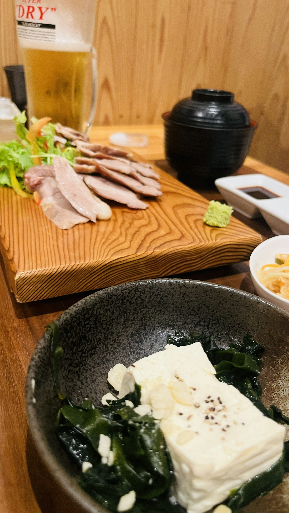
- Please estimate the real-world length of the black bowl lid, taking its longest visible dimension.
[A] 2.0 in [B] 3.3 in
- [B]
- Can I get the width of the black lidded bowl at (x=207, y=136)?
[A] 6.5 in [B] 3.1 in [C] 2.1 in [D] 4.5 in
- [D]
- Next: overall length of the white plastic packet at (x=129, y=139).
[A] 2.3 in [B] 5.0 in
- [A]
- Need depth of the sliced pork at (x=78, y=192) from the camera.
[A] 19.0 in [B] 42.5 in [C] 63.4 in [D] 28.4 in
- [A]
